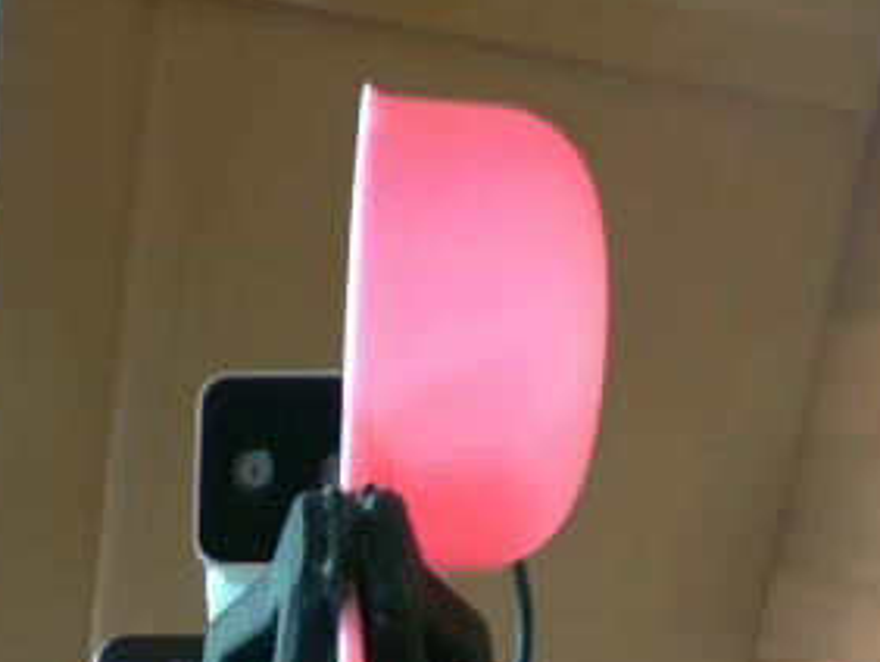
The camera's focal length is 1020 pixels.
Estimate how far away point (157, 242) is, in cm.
89.0
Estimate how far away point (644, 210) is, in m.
0.861
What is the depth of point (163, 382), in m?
0.911
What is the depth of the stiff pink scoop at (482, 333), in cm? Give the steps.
True size ~ 3.5 cm
Edges: (348, 325), (603, 341)
Size in pixels = sqrt((603 - 348)**2 + (341 - 325)**2) = 256 px
Depth = focal length * true size / size in pixels = 1020 * 3.5 / 256 = 13.9 cm
